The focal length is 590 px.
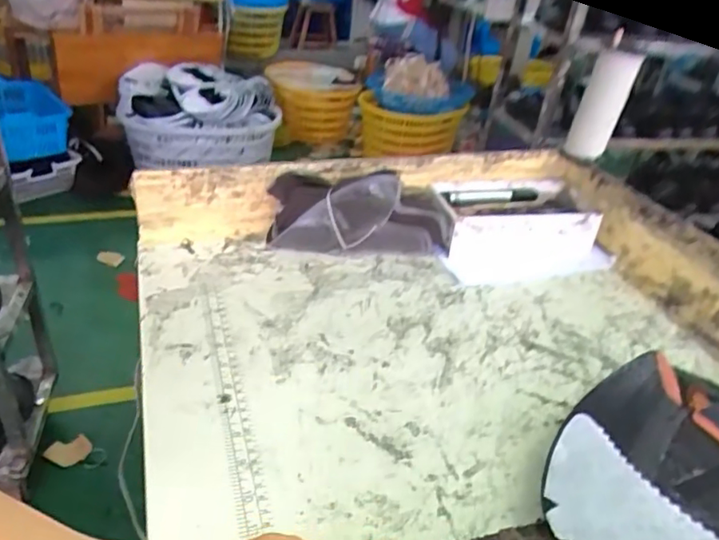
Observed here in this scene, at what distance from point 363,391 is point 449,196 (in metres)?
0.308

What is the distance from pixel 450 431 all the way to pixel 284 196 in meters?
0.317

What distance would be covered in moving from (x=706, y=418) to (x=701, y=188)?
150.8 cm

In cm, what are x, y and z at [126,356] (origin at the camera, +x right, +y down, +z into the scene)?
(-67.1, 25.0, 168.7)

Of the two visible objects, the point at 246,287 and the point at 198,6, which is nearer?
the point at 246,287

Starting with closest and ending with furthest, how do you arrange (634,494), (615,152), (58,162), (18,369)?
1. (634,494)
2. (18,369)
3. (615,152)
4. (58,162)

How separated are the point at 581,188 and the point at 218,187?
432 millimetres

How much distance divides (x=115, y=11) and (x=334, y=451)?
2468 mm

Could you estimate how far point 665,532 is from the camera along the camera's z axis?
1.088ft

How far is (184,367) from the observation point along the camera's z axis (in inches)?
19.00

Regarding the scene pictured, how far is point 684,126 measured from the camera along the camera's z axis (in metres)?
1.446

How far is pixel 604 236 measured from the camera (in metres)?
0.687

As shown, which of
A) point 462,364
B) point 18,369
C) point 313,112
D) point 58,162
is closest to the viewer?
point 462,364

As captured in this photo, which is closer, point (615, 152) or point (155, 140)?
point (615, 152)

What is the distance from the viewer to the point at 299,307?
56.1 centimetres

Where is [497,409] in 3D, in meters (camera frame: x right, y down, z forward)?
(0.110, 0.112, 0.469)

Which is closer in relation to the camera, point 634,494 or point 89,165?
point 634,494

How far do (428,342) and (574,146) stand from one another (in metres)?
0.338

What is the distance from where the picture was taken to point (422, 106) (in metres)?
2.434

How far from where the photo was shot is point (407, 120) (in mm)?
2373

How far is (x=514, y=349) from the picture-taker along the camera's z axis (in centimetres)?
53.5

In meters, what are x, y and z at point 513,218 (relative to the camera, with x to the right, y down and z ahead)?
(0.168, -0.056, 0.641)

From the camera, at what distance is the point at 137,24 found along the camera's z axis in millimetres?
2361
